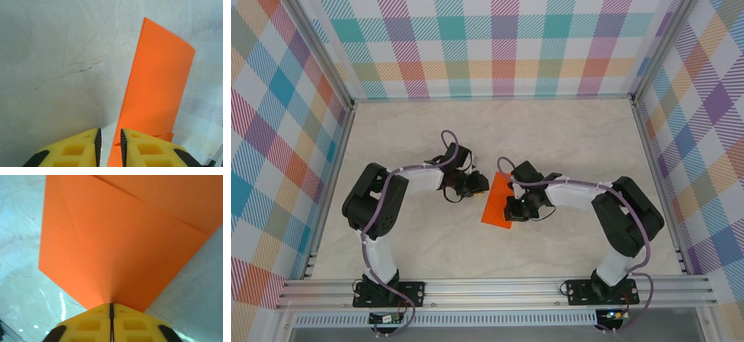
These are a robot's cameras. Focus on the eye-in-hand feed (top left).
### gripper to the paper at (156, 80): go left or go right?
right

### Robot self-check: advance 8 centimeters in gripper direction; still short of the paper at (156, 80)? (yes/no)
no

